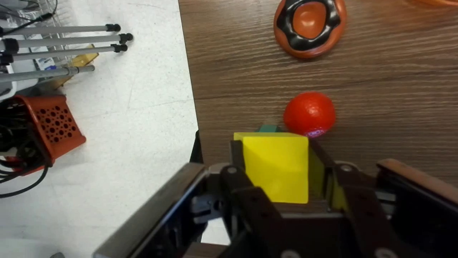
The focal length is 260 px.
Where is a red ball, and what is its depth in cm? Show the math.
Pixel: (309, 115)
Opposite edges: (286, 107), (335, 120)
Size in pixels = sqrt((335 - 286)^2 + (120 - 107)^2) = 51 px
Actual size: about 4.4 cm
Depth = focal length * actual size / size in pixels = 260 * 4.4 / 51 = 22.4 cm
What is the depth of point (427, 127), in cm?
23.7
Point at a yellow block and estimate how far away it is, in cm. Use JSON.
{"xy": [276, 151], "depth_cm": 15.6}
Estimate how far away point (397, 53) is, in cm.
22.7
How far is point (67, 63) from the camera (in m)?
1.01
